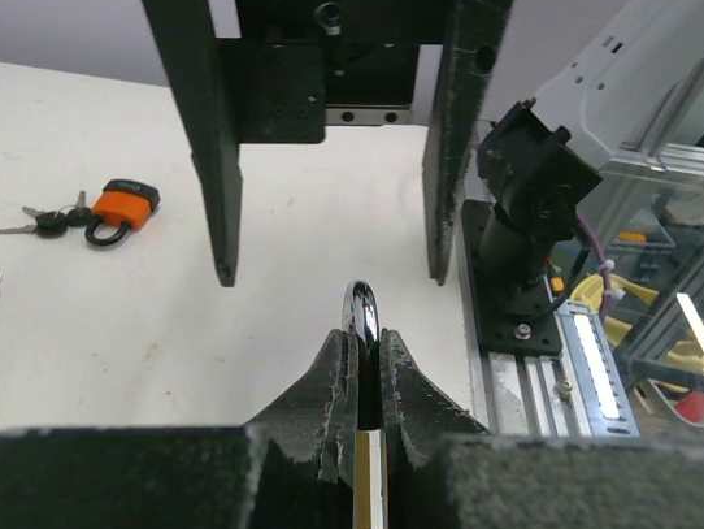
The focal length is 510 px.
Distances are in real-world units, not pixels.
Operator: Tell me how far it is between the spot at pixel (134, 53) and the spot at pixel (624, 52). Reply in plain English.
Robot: Around 588 mm.
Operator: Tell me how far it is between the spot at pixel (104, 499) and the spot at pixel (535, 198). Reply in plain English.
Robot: Around 383 mm.
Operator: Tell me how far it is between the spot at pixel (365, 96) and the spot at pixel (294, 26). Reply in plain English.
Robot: Around 44 mm.
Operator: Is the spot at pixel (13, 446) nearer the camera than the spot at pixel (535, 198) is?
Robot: Yes
